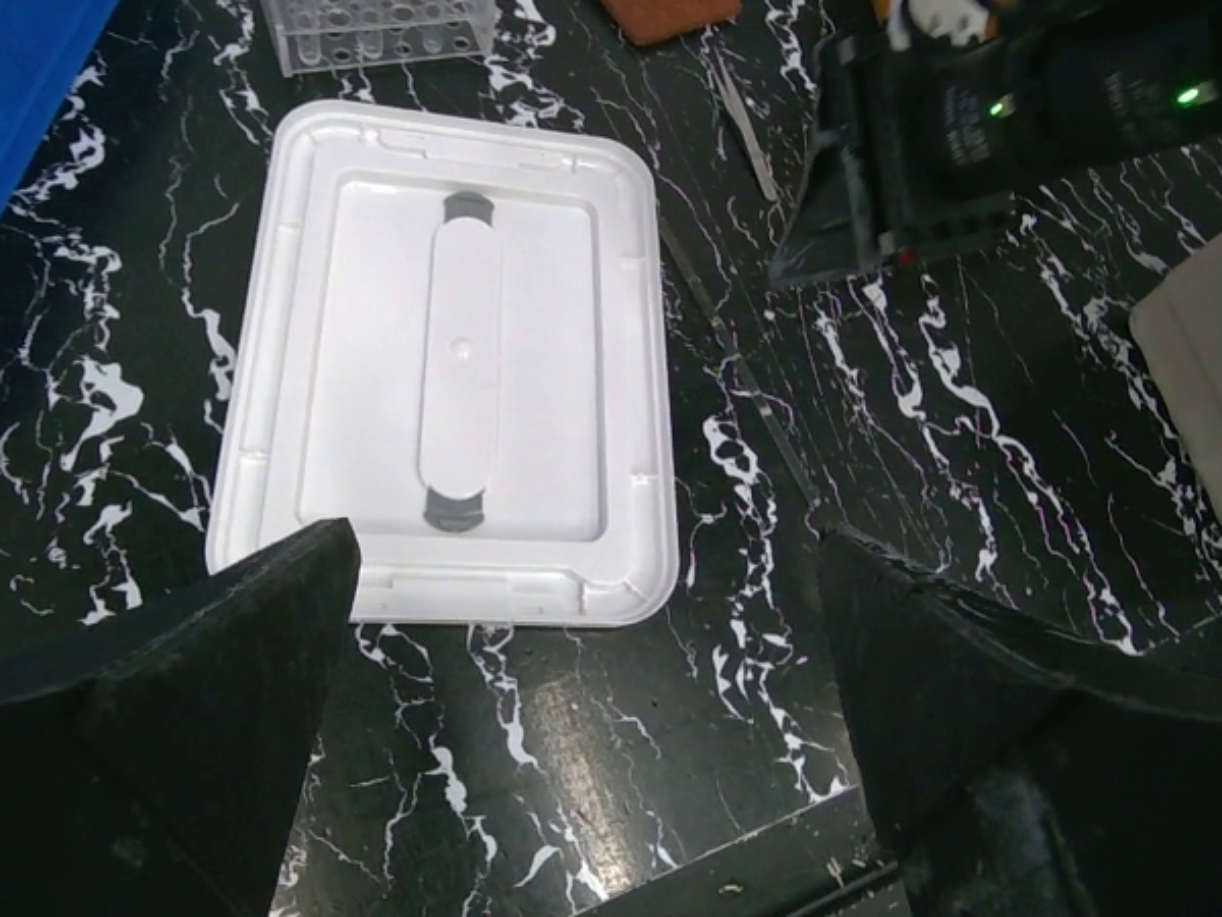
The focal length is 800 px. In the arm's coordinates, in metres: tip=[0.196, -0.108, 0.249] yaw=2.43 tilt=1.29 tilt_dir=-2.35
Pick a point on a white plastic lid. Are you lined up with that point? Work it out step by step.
White plastic lid: at (451, 375)
Where the gripper would land if it went straight down: (473, 683)
Error right in the image ≈ -0.023 m
Error up in the image ≈ 0.155 m
Image right, in the arm's axes = (cos(yaw), sin(yaw)) = (cos(2.43), sin(2.43)) = (-0.757, 0.653)
Image up, in the arm's axes = (-sin(yaw), cos(yaw)) = (-0.653, -0.757)
Move = error right × image right + error up × image up = -0.023 × (-0.757, 0.653) + 0.155 × (-0.653, -0.757) = (-0.084, -0.132) m
New position = tip + move = (0.196, -0.108) + (-0.084, -0.132) = (0.112, -0.240) m
Distance to move = √((-0.084)² + (-0.132)²) = 0.156 m
Lined up (within 0.02 m)? 0.156 ≥ 0.02, so no
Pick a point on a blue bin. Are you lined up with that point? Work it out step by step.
Blue bin: at (25, 5)
Where the gripper would land if it went straight down: (473, 683)
Error right in the image ≈ -0.247 m
Error up in the image ≈ 0.308 m
Image right, in the arm's axes = (cos(yaw), sin(yaw)) = (cos(2.43), sin(2.43)) = (-0.757, 0.653)
Image up, in the arm's axes = (-sin(yaw), cos(yaw)) = (-0.653, -0.757)
Move = error right × image right + error up × image up = -0.247 × (-0.757, 0.653) + 0.308 × (-0.653, -0.757) = (-0.014, -0.394) m
New position = tip + move = (0.196, -0.108) + (-0.014, -0.394) = (0.182, -0.502) m
Distance to move = √((-0.014)² + (-0.394)²) = 0.394 m
Lined up (within 0.02 m)? 0.394 ≥ 0.02, so no
